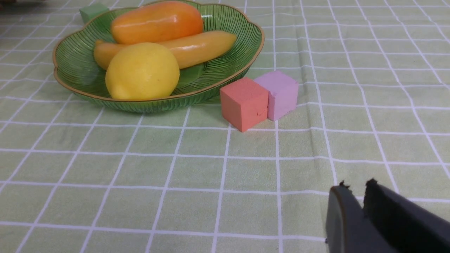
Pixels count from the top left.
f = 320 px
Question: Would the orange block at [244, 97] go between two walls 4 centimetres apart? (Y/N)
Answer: N

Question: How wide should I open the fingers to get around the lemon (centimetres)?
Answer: 7.2

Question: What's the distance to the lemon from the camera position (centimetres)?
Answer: 29.8

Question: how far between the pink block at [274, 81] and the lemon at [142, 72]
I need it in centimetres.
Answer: 13.0

